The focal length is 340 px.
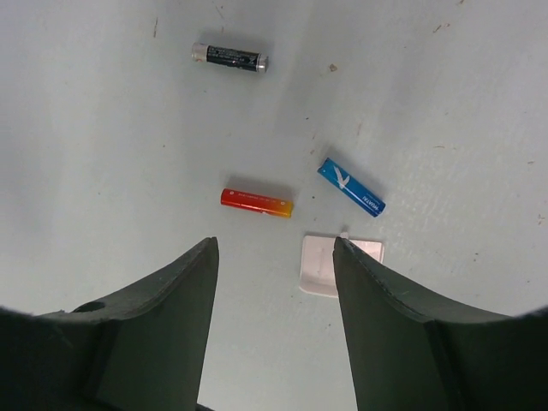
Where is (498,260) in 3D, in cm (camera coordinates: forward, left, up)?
(19.5, -13.0, -3.1)

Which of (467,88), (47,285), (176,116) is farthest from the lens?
(47,285)

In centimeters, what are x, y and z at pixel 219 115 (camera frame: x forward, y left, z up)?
(19.9, 3.5, 5.5)

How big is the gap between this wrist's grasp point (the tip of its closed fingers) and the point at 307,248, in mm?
63

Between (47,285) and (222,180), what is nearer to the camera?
(222,180)

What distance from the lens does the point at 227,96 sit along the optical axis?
0.196 meters

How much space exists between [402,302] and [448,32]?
0.529 feet

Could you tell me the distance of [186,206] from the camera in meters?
0.215

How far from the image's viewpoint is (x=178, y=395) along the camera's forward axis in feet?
0.299

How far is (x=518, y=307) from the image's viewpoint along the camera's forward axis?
0.199 m

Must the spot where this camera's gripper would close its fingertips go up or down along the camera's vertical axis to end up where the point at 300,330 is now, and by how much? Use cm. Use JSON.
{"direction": "down", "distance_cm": 6.5}

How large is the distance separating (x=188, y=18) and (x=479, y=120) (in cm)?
17.2

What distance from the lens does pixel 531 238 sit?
7.47 inches

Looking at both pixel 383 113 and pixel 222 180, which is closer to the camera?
pixel 383 113

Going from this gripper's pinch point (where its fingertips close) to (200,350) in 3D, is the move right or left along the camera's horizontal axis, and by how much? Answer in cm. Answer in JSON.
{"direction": "left", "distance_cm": 2.6}

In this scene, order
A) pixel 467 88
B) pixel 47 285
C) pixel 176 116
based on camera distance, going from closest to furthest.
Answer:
1. pixel 467 88
2. pixel 176 116
3. pixel 47 285

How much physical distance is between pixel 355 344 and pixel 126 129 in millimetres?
183

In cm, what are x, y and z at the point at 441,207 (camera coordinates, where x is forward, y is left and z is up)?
(19.3, -9.5, 0.0)

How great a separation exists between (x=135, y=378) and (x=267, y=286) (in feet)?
0.512

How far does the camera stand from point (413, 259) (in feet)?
0.661

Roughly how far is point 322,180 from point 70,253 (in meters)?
0.182

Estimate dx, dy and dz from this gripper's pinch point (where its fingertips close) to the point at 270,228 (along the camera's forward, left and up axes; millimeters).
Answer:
(60, 4, 4)

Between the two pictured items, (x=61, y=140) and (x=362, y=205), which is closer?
(x=362, y=205)

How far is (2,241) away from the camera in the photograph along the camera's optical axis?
0.239 meters

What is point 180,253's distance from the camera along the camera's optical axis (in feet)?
0.729

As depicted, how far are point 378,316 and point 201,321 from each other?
63 millimetres

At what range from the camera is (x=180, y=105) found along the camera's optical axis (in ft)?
0.660
